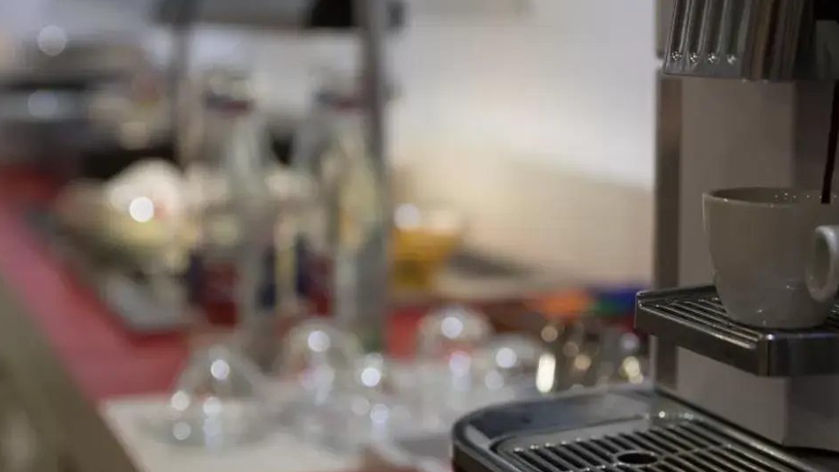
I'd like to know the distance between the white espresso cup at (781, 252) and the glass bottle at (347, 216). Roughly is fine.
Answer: 1.0 m
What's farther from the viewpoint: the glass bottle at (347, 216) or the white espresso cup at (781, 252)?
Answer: the glass bottle
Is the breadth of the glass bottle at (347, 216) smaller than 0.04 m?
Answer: no
